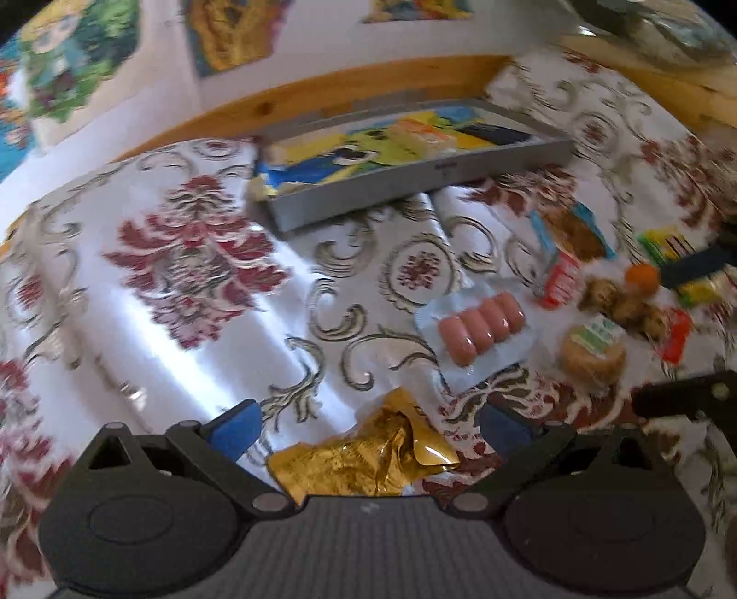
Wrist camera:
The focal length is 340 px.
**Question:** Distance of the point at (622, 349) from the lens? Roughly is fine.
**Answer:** The point at (622, 349) is at a depth of 7 inches.

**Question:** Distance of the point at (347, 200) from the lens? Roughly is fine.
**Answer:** The point at (347, 200) is at a depth of 12 inches.

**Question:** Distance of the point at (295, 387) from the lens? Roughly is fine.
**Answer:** The point at (295, 387) is at a depth of 8 inches.

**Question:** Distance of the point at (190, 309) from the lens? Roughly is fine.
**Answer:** The point at (190, 309) is at a depth of 9 inches.

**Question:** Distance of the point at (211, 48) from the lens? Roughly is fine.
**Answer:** The point at (211, 48) is at a depth of 15 inches.

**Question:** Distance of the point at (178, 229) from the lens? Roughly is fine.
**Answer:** The point at (178, 229) is at a depth of 11 inches.

